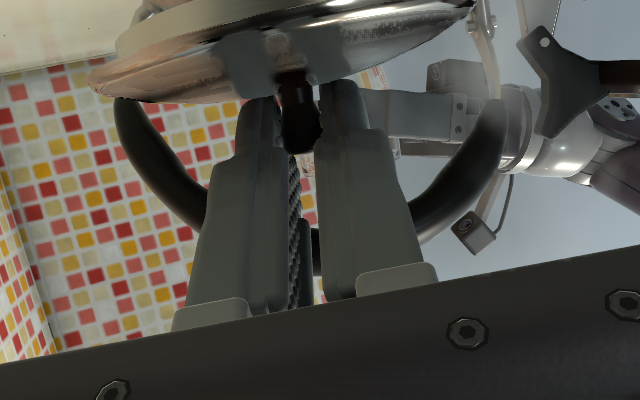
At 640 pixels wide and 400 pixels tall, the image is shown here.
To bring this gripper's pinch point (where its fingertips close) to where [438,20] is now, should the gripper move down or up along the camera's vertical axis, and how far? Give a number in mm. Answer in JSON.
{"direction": "up", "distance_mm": 18}

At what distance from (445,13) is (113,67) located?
0.220 feet

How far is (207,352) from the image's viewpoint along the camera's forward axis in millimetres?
67

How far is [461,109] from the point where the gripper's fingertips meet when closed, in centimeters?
21.8

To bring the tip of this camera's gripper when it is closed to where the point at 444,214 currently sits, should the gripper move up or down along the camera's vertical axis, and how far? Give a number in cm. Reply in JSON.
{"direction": "down", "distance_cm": 2.4}

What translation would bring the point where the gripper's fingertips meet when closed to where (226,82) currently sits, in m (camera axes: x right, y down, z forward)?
(-0.016, -0.005, -0.043)

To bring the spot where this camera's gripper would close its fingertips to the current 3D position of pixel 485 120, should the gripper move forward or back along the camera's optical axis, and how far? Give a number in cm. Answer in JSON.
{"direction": "forward", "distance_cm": 2.8}

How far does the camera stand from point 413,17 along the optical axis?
10.3cm

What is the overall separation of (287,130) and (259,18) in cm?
4.8

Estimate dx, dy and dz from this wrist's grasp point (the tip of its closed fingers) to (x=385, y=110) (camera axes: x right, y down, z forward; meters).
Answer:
(0.044, -0.036, 0.180)

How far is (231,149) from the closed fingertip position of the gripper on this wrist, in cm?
59.9

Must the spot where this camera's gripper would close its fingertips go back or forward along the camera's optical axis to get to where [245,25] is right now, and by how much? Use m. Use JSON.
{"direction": "back", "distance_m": 0.063}

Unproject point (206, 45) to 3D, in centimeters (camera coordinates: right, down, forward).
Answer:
(-2.0, -2.7, 9.2)

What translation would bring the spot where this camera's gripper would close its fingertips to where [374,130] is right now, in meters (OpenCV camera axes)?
(0.015, 0.004, -0.035)

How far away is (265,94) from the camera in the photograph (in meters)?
0.132

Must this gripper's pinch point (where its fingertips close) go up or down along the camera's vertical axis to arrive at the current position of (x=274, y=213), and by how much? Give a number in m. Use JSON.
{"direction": "down", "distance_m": 0.022}

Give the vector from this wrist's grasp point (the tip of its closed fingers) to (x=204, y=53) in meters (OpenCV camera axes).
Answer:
(-0.017, -0.006, -0.058)

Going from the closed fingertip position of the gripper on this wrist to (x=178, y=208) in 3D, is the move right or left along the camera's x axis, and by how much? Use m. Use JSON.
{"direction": "left", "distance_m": 0.043}

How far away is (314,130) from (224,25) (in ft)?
0.159

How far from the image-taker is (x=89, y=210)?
701mm
